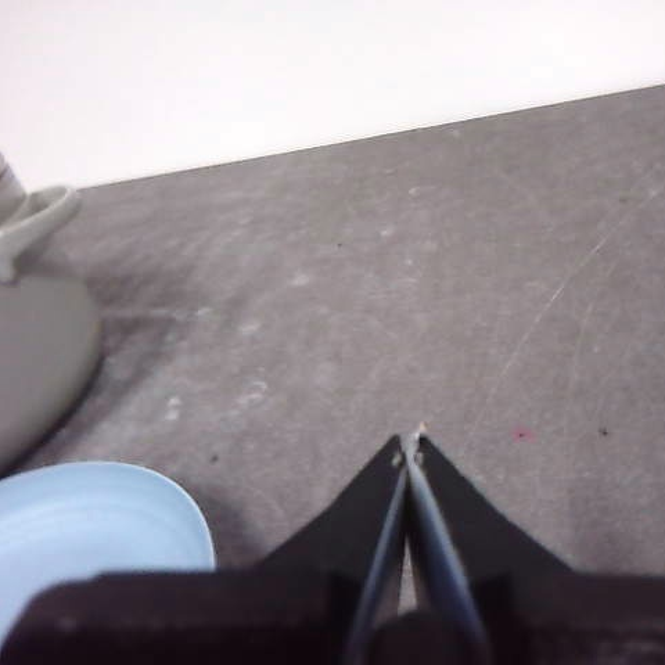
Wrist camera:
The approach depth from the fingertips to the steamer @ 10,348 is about 18.3 cm.
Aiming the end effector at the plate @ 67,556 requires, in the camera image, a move down.
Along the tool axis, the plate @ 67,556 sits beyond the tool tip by 11.1 cm.
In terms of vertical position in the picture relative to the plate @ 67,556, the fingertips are further up.
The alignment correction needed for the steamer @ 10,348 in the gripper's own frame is 20.4 cm left and 5.3 cm down.
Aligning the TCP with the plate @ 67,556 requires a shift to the left.
